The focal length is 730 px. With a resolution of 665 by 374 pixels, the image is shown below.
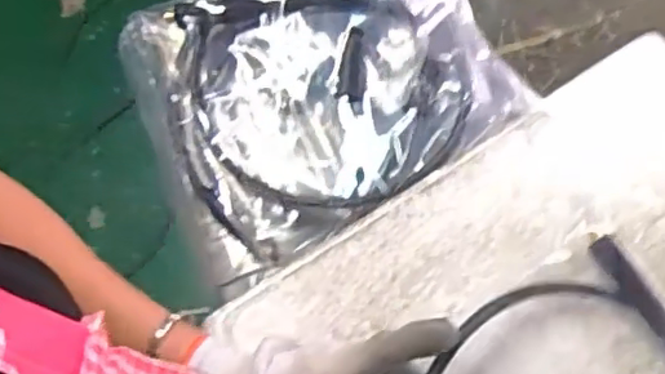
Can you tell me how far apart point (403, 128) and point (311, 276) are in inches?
5.37

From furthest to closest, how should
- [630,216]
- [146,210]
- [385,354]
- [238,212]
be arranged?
[146,210] → [238,212] → [630,216] → [385,354]

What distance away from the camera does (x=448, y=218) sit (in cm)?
52.0

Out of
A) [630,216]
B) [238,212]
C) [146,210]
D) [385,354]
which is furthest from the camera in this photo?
[146,210]

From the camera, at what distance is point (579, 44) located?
619mm

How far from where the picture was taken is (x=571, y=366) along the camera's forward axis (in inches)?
18.60

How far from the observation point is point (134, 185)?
149.4cm

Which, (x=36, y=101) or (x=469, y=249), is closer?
(x=469, y=249)

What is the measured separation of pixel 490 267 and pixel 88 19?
1.28 meters

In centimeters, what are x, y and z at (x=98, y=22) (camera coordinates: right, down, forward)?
(-48.0, -34.1, 154.2)

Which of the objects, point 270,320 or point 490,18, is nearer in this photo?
point 270,320

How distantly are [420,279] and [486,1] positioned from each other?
0.27 meters

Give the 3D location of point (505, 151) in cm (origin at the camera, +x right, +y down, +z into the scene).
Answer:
(12.8, -2.6, 53.3)

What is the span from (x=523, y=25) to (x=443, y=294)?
0.26 meters

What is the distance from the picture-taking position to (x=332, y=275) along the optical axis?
518 millimetres

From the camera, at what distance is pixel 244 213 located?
56.9 cm

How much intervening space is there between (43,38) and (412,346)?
53.58 inches

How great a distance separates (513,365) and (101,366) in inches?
10.83

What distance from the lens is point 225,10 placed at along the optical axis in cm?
61.0

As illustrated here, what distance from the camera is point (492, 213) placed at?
20.36 inches

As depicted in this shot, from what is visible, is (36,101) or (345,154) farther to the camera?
(36,101)

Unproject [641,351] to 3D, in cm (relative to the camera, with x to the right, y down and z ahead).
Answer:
(20.6, 11.0, 47.7)

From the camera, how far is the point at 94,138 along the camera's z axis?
149.7cm
